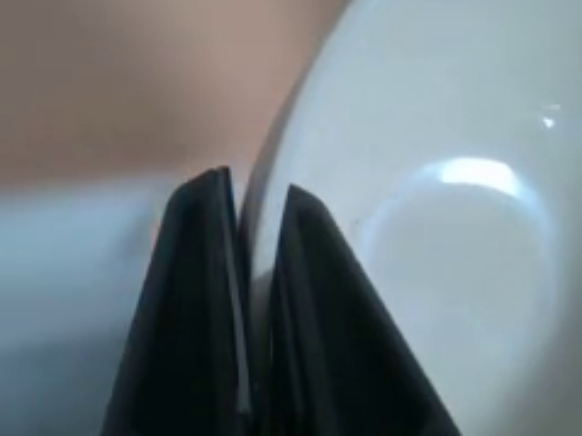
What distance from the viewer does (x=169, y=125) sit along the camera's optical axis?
11.76 inches

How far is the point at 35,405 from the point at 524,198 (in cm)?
83.3

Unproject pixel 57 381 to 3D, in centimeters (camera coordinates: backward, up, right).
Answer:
(-92.6, -19.7, -28.3)

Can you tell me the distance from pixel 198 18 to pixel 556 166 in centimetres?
16.9

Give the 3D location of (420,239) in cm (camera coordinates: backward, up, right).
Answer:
(-18.4, -0.5, 2.8)

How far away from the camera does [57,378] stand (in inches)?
36.50

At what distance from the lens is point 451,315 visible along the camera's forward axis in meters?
0.188

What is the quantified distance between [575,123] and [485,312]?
0.047 meters

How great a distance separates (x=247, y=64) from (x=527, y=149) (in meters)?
0.151

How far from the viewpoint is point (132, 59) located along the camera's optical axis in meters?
0.300

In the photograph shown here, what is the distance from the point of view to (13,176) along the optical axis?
0.901 feet

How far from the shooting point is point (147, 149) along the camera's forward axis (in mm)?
294

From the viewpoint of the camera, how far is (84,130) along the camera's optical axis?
0.942 ft

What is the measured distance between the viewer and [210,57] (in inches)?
12.24

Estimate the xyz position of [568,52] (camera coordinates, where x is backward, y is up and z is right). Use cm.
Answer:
(-17.6, 3.5, 5.7)

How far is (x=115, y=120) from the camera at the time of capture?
0.959 feet

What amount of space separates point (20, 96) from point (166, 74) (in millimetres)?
56
